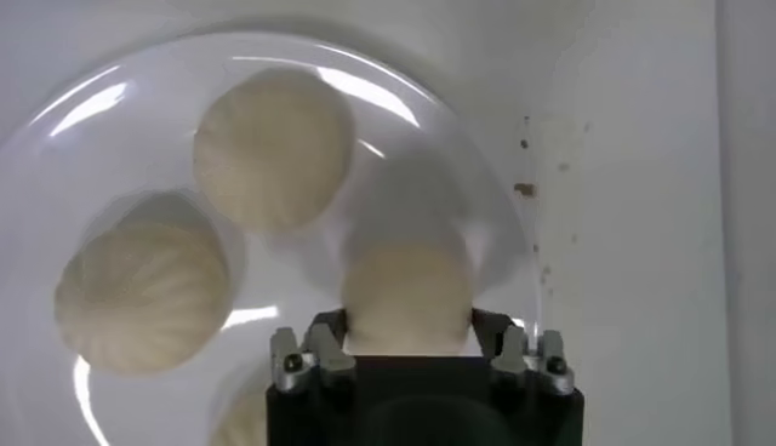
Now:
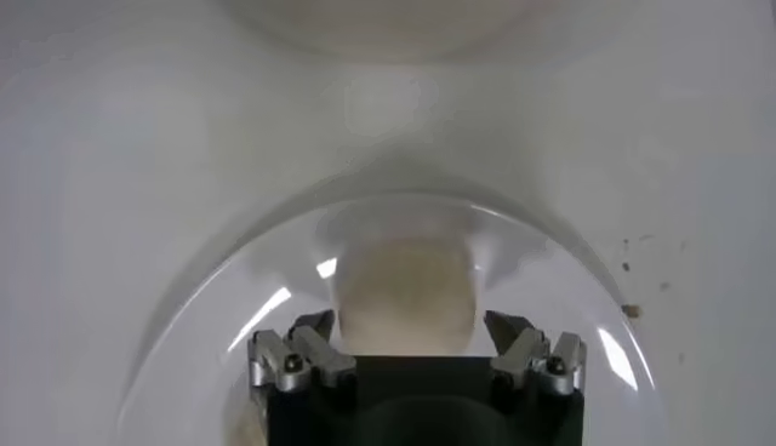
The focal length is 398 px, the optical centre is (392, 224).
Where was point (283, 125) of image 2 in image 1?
out of view
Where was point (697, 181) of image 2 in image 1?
[607, 62]
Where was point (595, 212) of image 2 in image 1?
[496, 87]
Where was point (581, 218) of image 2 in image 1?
[479, 92]
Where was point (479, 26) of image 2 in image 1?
out of view
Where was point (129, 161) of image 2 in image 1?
out of view
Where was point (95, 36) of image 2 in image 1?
out of view
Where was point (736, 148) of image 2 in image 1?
[651, 31]
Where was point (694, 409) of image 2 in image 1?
[581, 289]
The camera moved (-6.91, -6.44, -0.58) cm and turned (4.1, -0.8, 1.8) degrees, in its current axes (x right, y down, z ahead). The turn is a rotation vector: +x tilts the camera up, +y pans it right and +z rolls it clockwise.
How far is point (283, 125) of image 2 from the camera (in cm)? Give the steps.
Match in image 1: out of view, so can't triangulate
Depth by eye ≈ 25.0 cm
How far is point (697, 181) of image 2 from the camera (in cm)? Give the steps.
Match in image 1: (607, 62)
Lens distortion: small
With the camera's turn undone = (607, 62) rotated by (-4.1, 0.8, -1.8) degrees = (604, 87)
Disparity in y = 87 - 181 = -94 px
Pixels from centre = 87 - 224 = -137 px
Depth = (focal length * move down - pixels from centre * move ahead) / disparity = (398 * (-6.44) - (-137) * (-0.58)) / (-94) = (-2563.12 - 79.46) / (-94) = -2642.58 / (-94) = 28.1 cm
